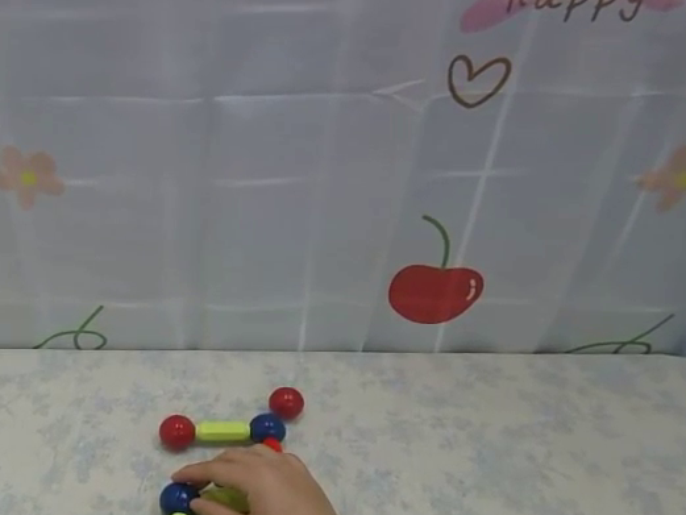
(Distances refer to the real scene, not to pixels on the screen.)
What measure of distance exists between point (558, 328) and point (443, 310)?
0.415 feet

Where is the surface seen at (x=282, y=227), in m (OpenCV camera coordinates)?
(-0.060, -0.033, 0.649)

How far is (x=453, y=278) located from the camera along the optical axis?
728 millimetres

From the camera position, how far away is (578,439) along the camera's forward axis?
67.1 centimetres

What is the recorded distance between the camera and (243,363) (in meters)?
0.694

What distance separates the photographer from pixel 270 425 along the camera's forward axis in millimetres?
586

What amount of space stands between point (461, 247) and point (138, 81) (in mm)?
374

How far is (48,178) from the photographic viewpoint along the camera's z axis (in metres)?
0.560

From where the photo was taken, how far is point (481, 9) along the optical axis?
56.9 cm

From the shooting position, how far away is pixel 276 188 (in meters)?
0.624

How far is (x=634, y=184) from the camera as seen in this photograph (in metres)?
0.688

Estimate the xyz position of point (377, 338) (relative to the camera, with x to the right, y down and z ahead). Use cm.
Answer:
(3.7, 10.2, 75.0)

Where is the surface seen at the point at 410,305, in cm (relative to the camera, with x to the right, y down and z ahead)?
(7.0, 5.8, 73.2)

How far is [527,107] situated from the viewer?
0.629 meters

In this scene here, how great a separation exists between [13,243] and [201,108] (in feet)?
0.820
